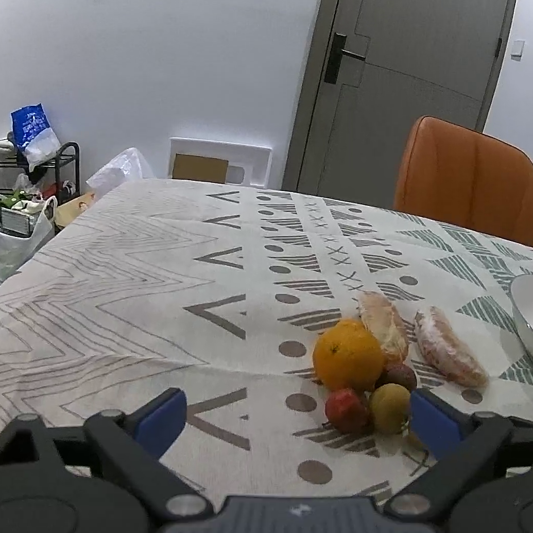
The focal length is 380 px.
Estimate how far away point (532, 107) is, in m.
1.199
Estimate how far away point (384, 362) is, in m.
0.228
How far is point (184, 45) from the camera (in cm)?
129.9
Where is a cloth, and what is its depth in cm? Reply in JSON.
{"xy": [207, 289], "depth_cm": 27.8}
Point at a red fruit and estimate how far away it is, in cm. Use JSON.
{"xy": [347, 412], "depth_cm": 19.3}
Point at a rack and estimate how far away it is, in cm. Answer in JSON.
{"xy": [70, 152], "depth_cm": 145.4}
